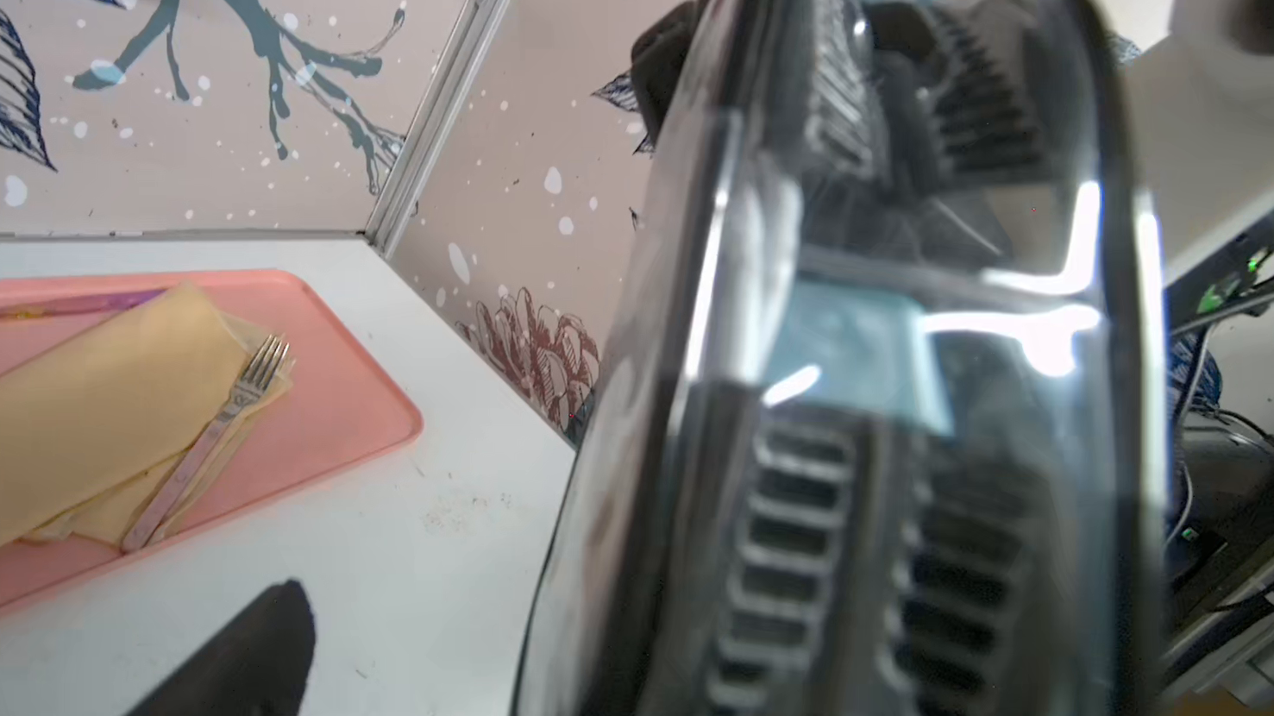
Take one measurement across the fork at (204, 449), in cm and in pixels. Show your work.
Real span ~ 21.6 cm
Edge pixels: (133, 551), (283, 340)
Span in pixels = sqrt((283 - 133)**2 + (551 - 340)**2) = 259 px
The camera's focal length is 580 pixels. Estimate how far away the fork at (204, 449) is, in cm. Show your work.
Depth = focal length * real span / span in pixels = 580 * 21.6 / 259 = 48.4 cm
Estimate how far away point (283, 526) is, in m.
0.45
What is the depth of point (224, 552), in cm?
40.6
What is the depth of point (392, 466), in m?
0.56
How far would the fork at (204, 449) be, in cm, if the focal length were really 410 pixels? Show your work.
Depth = focal length * real span / span in pixels = 410 * 21.6 / 259 = 34.2 cm
